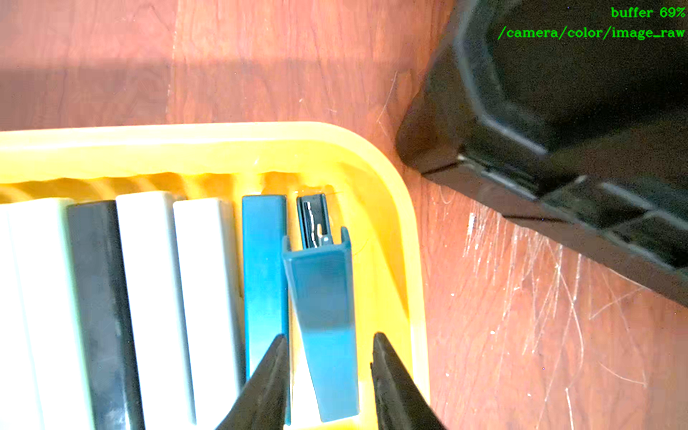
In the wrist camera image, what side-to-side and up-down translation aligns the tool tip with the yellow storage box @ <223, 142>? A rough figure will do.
left 53 millimeters, up 65 millimeters
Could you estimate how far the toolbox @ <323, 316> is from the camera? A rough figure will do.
~119 millimeters
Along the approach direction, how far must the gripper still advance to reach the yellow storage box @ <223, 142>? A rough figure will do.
~51 millimeters
